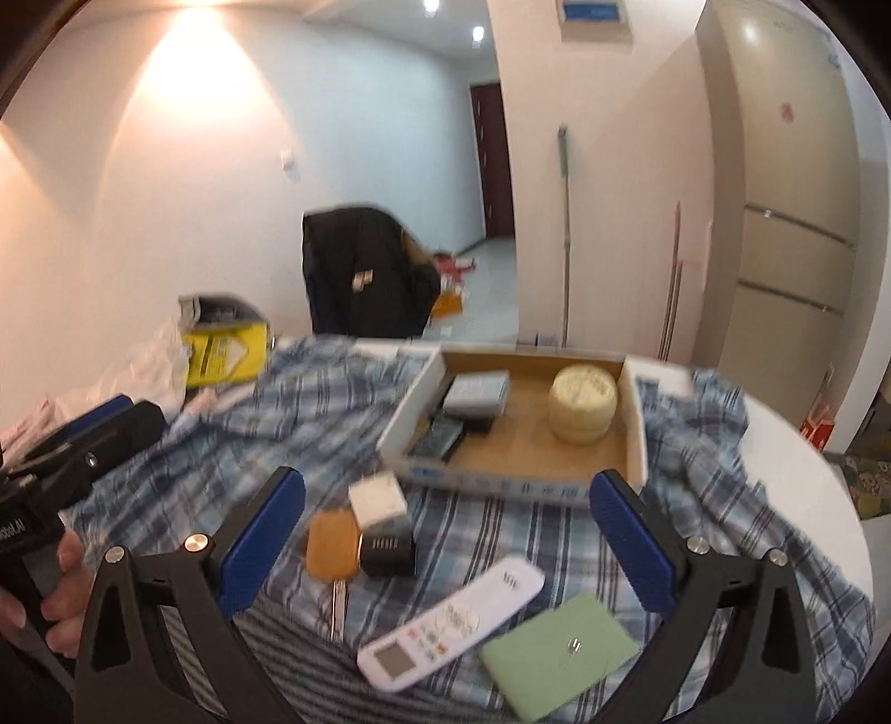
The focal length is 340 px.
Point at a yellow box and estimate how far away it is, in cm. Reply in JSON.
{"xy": [225, 348], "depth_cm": 57.8}
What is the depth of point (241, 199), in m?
1.455
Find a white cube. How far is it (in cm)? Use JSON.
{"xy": [378, 498], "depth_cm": 28.6}
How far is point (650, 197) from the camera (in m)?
1.143
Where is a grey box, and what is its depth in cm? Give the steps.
Position in the image: (477, 392)
Edge pixels: (445, 397), (507, 395)
Span in the image = sqrt((507 - 445)^2 + (397 - 395)^2) = 62 px
Physical span: about 6.8 cm
Depth = focal length * physical span / span in the image = 340 * 6.8 / 62 = 37.3 cm
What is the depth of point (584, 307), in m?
1.566
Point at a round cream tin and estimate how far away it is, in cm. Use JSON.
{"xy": [582, 404], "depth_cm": 31.0}
